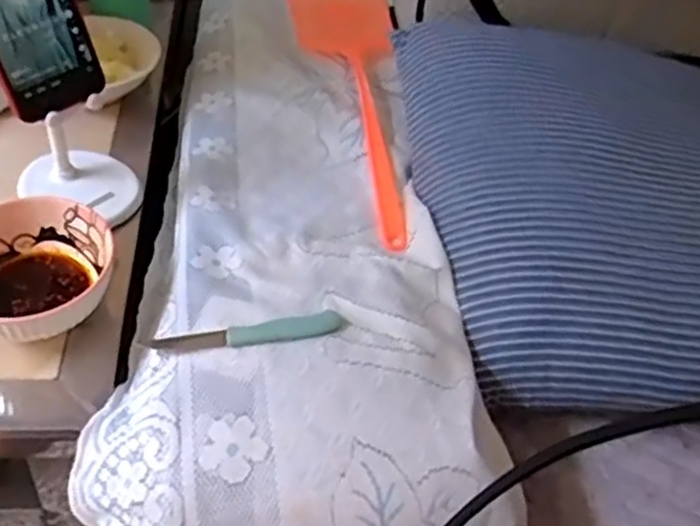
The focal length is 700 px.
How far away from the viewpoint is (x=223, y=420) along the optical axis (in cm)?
45.1

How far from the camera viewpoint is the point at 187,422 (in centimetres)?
44.7

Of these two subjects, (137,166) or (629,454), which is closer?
(629,454)

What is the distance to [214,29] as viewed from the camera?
83.2 cm

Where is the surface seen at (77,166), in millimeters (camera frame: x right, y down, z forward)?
(-248, -88, 617)

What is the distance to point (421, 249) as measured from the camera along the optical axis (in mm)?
595

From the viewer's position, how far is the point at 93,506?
0.43 meters

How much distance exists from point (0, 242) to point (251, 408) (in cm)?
23.9

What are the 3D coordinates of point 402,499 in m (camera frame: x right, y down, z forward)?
(0.032, 0.146, 0.449)

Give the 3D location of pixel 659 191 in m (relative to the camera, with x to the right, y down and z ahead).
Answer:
(0.365, -0.087, 0.836)

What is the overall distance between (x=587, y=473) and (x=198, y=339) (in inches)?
13.43

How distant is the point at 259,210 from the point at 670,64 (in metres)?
0.50

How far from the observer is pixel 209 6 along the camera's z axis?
0.87 m

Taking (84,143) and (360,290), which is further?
(84,143)

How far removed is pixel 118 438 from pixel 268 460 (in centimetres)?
9.7

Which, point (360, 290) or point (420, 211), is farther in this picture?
point (420, 211)

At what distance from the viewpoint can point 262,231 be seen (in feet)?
1.93

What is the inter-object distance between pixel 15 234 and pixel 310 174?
0.878 feet

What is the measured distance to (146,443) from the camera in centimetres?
43.8

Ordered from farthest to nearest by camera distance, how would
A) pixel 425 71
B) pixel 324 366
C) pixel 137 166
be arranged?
pixel 425 71 → pixel 137 166 → pixel 324 366

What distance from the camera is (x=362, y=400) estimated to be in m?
0.47

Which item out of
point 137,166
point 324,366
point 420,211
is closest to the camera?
point 324,366

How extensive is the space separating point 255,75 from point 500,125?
0.959ft
